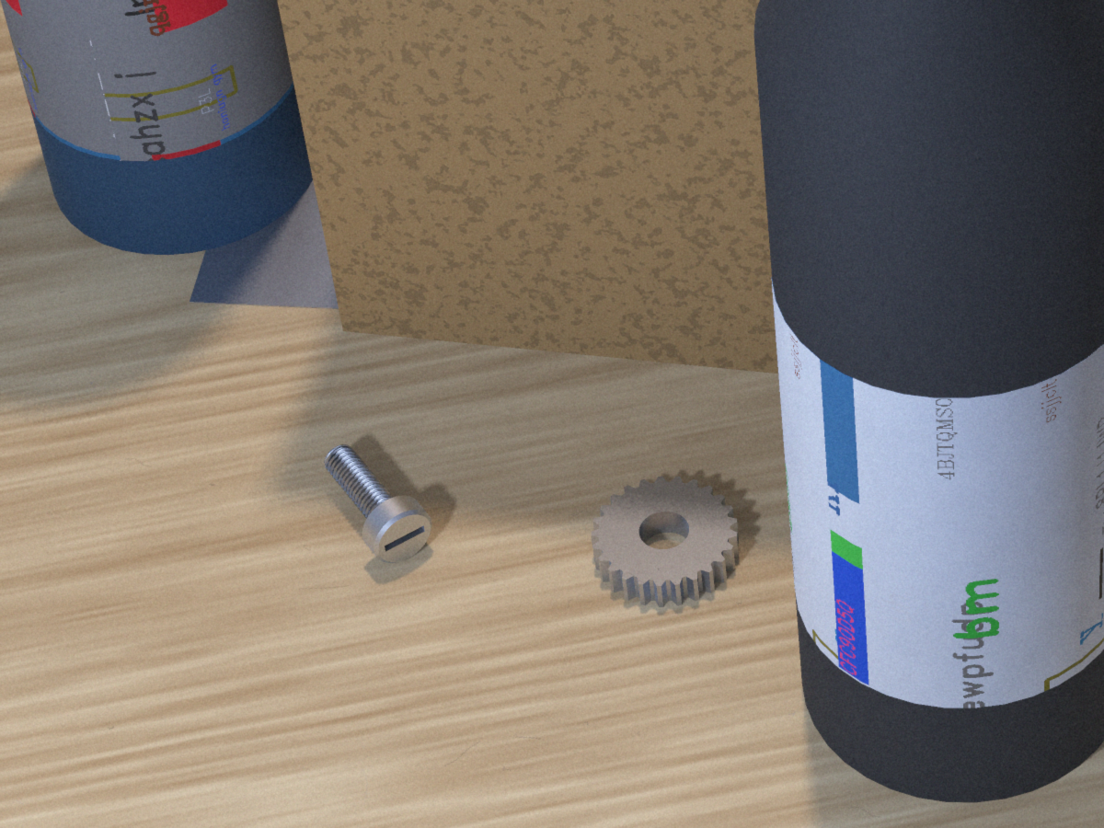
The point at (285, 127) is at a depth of 43.4 inches.
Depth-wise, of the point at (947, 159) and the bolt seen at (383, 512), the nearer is the point at (947, 159).
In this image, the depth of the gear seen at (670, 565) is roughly 39.1 inches.
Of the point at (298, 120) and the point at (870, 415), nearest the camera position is the point at (870, 415).
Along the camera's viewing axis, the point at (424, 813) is 37.5 inches out.
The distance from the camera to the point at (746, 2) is 37.4 inches.
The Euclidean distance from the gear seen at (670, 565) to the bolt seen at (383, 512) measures 3.3 inches.
